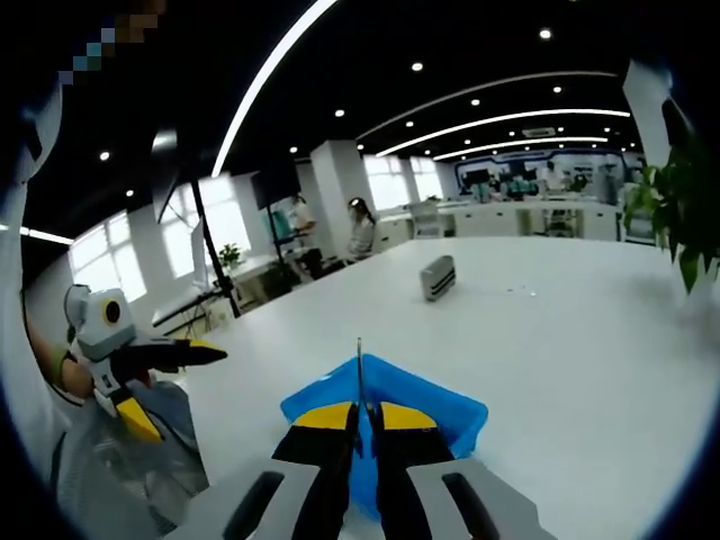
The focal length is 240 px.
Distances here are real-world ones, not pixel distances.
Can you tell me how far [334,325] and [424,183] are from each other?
6.412 m

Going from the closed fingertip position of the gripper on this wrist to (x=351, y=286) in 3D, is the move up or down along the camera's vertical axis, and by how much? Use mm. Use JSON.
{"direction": "up", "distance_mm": 69}

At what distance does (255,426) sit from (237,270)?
234.0 cm

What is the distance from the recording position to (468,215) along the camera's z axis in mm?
2482

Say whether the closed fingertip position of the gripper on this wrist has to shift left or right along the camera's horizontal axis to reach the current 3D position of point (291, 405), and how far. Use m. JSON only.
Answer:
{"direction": "left", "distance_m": 0.078}

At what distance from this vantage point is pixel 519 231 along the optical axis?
2.147 metres

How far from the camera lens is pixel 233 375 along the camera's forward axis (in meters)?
0.379

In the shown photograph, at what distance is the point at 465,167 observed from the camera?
17.931ft

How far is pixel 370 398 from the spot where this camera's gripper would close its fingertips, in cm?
15.5

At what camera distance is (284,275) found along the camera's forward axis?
6.651 ft

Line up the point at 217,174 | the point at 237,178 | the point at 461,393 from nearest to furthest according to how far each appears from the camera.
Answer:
1. the point at 461,393
2. the point at 217,174
3. the point at 237,178

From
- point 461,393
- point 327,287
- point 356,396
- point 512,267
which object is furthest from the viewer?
point 327,287

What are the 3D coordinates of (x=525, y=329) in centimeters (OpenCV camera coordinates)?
(25.4, 6.3, 30.5)

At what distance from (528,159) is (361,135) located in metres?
4.194

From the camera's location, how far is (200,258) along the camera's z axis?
71.2 cm

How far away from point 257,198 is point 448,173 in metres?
5.414

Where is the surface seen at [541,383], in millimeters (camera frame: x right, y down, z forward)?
(207, 109, 203)

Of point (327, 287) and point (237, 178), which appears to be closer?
point (327, 287)

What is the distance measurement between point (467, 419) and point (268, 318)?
58.3cm

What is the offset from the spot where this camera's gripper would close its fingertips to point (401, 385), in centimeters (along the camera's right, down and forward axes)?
(3.6, 3.9, 10.6)

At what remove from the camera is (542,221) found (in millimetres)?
3153

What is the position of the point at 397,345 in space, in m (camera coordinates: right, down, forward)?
(0.055, 0.091, 0.370)

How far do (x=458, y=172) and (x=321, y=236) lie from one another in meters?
4.078

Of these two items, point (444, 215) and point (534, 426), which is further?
point (444, 215)

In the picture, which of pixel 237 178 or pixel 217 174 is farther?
pixel 237 178

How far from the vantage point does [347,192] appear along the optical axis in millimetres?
4041

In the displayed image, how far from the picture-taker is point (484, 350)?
11.68 inches
